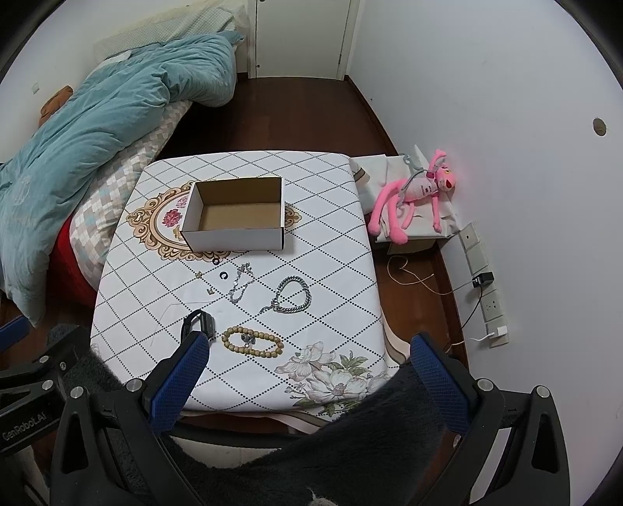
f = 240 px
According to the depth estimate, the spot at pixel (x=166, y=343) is 0.339 metres from the camera.
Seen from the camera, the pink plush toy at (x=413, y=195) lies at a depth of 0.836 metres.
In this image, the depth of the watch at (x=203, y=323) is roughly 0.351 metres.
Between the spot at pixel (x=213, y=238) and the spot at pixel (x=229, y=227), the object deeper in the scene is the spot at pixel (x=229, y=227).
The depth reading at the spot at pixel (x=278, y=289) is 0.404 metres.
